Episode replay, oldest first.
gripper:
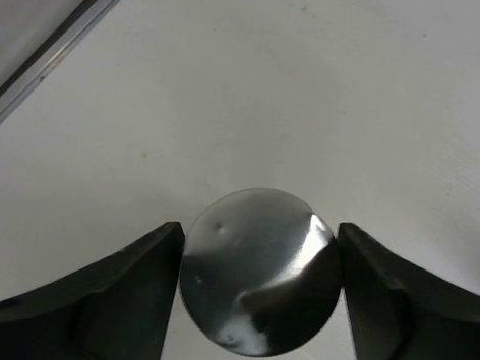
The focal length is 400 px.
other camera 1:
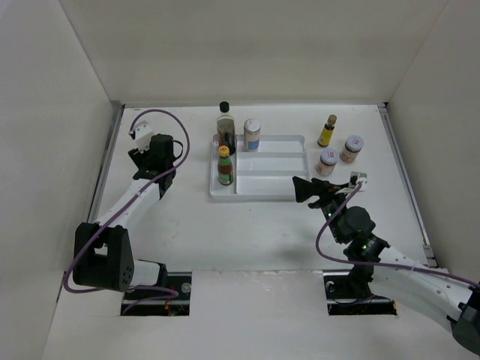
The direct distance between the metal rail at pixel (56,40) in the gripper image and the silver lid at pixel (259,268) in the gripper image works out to 307 millimeters.
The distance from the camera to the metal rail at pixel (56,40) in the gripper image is 332 millimeters.
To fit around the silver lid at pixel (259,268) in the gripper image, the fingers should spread 57 millimeters.
